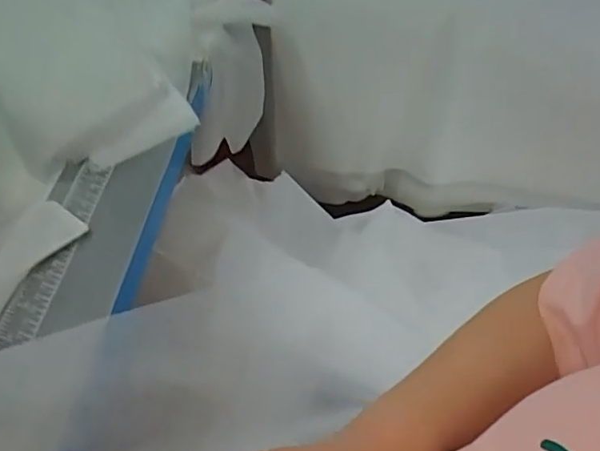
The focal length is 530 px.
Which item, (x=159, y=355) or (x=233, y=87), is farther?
(x=233, y=87)

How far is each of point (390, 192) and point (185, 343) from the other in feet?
2.508

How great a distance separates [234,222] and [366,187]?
0.511 metres

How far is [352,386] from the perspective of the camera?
0.504 metres

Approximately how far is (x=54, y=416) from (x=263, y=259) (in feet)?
1.047

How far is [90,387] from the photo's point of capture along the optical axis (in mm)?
322

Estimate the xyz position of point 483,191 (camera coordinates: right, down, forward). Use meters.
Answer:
(0.379, -0.069, 1.099)

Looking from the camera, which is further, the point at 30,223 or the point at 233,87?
the point at 233,87

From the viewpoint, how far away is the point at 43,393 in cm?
29.4

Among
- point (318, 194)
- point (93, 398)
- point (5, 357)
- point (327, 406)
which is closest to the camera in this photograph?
point (5, 357)

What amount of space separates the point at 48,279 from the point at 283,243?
303 mm

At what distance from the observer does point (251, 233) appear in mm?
620

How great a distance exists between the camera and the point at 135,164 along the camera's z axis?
45.7 cm

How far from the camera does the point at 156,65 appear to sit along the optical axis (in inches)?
20.77

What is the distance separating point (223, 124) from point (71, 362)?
0.421 meters

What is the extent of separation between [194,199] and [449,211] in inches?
26.65

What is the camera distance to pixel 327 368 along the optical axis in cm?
50.9

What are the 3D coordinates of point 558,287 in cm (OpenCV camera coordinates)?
(17.3, 4.1, 35.1)

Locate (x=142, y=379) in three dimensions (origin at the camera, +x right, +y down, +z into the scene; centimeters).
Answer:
(-10.8, 10.5, 36.0)

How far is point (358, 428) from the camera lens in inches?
11.43

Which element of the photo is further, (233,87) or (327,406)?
(233,87)

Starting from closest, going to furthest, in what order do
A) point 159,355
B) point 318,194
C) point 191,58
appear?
point 159,355 < point 191,58 < point 318,194

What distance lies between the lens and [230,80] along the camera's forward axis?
0.641m
